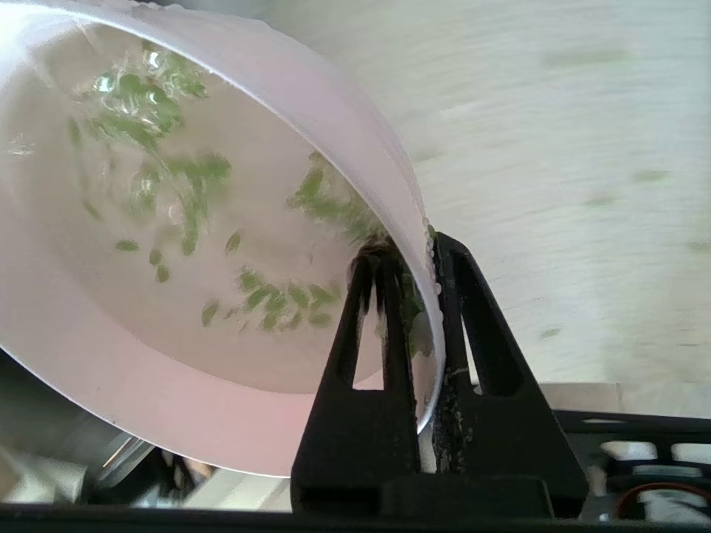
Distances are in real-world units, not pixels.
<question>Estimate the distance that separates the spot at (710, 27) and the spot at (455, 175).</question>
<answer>154 millimeters.</answer>
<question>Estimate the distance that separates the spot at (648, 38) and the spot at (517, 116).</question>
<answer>76 millimeters.</answer>
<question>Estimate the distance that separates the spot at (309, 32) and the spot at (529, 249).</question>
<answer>209 millimeters.</answer>
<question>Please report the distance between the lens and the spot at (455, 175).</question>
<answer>323 millimeters.</answer>
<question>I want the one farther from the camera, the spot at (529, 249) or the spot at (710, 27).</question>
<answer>The spot at (529, 249).</answer>
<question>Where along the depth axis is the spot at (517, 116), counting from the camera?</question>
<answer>289 millimeters.</answer>
